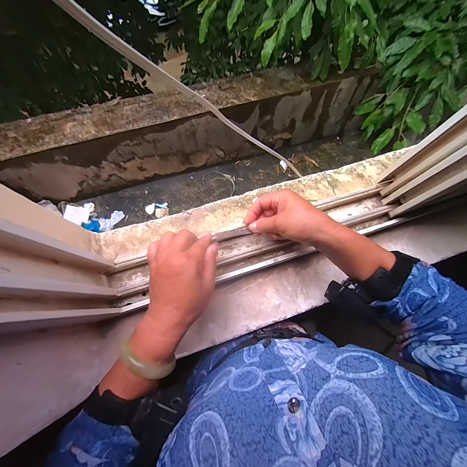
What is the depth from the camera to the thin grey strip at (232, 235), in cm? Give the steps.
Edges: (212, 238), (249, 230)
Physical size parallel to the image plane ≈ 6.0 cm
Apparent size = sqrt((249 - 212)^2 + (238 - 230)^2) = 38 px
Focal length ≈ 200 px
Distance from the camera = focal length * physical size / apparent size = 200 * 6.0 / 38 = 31.6 cm
